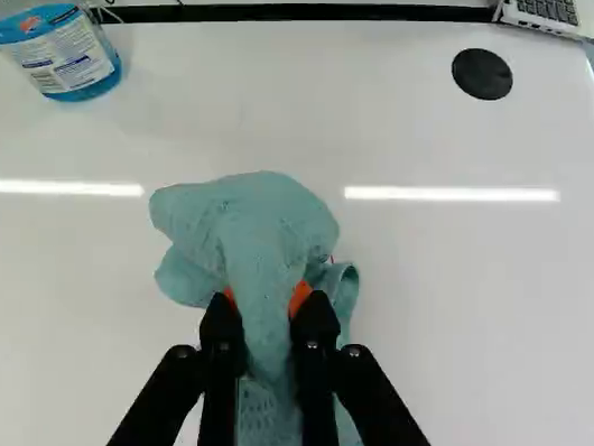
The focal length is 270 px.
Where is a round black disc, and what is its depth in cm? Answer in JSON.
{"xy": [481, 73], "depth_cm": 37.8}
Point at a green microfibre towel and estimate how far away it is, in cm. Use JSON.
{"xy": [253, 233], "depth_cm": 11.9}
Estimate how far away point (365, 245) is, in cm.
32.4
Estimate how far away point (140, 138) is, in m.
0.357
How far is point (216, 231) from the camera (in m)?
0.126
